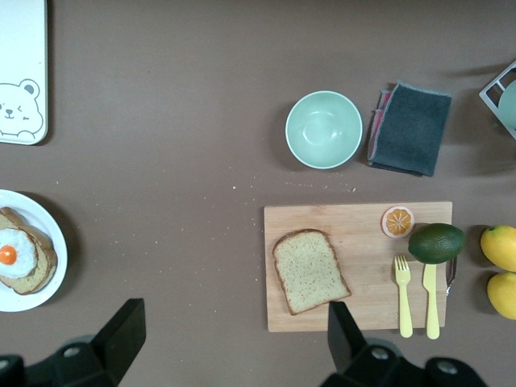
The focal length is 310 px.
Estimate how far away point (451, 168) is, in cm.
54.2
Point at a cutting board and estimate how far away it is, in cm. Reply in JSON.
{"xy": [366, 251], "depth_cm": 55.2}
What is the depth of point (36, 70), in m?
0.53
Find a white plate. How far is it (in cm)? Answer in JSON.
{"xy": [36, 217], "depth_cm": 54.8}
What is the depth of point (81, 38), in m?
0.53
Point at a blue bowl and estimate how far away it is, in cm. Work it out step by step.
Position in the image: (323, 129)
Endpoints: (285, 130), (362, 130)
Span in the image = 362 - 285 = 77 px
True span: about 11.9 cm
Distance from the camera = focal length * true span / span in the image = 310 * 11.9 / 77 = 47.9 cm
